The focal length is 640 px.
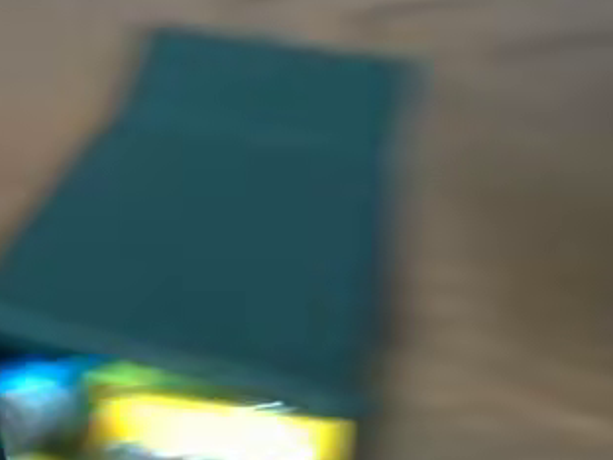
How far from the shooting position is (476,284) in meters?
0.384

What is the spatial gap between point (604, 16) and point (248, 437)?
379 mm

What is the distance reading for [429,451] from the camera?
35.0 cm

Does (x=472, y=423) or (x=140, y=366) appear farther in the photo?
(x=472, y=423)

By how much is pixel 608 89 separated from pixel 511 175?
9.7 centimetres

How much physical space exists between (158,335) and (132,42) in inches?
9.67

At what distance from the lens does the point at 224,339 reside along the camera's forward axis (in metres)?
0.304

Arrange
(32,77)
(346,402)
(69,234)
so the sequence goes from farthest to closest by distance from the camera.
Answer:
(32,77), (69,234), (346,402)

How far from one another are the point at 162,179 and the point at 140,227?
0.048 metres

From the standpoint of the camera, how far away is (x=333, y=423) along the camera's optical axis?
0.304 m

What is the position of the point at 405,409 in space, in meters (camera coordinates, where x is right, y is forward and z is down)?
(0.056, 0.358, 0.101)

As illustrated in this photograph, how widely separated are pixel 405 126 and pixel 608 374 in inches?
7.66

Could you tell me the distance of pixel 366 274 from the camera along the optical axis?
0.384 meters

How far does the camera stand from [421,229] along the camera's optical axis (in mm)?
397

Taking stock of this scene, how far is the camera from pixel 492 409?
0.357m

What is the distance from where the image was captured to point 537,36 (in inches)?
17.72

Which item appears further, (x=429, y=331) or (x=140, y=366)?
(x=429, y=331)

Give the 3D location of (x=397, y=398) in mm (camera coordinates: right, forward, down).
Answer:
(52, 361, 95)

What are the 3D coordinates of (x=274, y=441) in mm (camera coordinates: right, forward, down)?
(-15, 303, 101)

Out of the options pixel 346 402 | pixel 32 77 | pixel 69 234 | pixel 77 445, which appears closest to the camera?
pixel 346 402

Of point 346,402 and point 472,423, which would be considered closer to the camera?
point 346,402

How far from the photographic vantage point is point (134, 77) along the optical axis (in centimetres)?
44.5

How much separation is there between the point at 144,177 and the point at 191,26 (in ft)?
0.435
